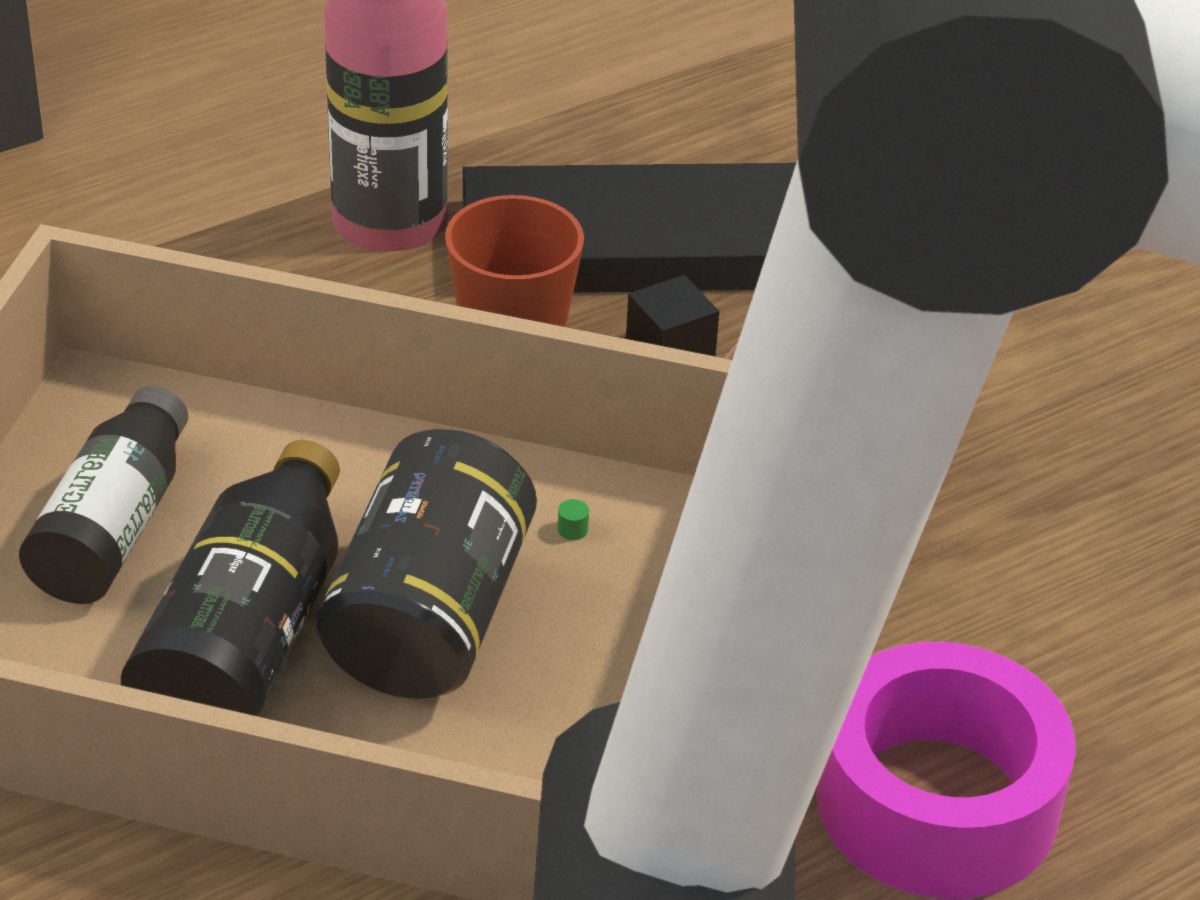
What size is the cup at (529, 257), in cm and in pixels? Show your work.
Physical span: about 7.2 cm
Endpoints: (446, 241), (577, 267)
Span in pixels = sqrt((577 - 446)^2 + (267 - 241)^2) = 134 px
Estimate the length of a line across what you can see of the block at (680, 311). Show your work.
Physical span: about 4.9 cm
Endpoints: (628, 302), (718, 319)
Span in pixels = sqrt((718 - 628)^2 + (319 - 302)^2) = 92 px
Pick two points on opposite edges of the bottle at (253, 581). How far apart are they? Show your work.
Physical span: about 6.2 cm
Endpoints: (189, 549), (310, 610)
Span in pixels = sqrt((310 - 189)^2 + (610 - 549)^2) = 136 px
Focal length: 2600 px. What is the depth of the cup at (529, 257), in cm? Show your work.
Distance from the camera = focal length * physical span / span in pixels = 2600 * 7.2 / 134 = 139.7 cm
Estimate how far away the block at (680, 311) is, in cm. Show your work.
Distance from the camera = focal length * physical span / span in pixels = 2600 * 4.9 / 92 = 138.5 cm
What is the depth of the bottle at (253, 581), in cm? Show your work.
Distance from the camera = focal length * physical span / span in pixels = 2600 * 6.2 / 136 = 118.5 cm
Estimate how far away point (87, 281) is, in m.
1.348
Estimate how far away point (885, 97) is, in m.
0.641
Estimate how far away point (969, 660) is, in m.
1.174
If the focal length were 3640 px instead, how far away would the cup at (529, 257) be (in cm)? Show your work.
Distance from the camera = focal length * physical span / span in pixels = 3640 * 7.2 / 134 = 195.6 cm
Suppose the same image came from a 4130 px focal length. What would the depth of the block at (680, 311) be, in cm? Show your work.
Distance from the camera = focal length * physical span / span in pixels = 4130 * 4.9 / 92 = 220.0 cm
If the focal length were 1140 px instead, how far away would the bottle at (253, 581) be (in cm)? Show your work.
Distance from the camera = focal length * physical span / span in pixels = 1140 * 6.2 / 136 = 52.0 cm
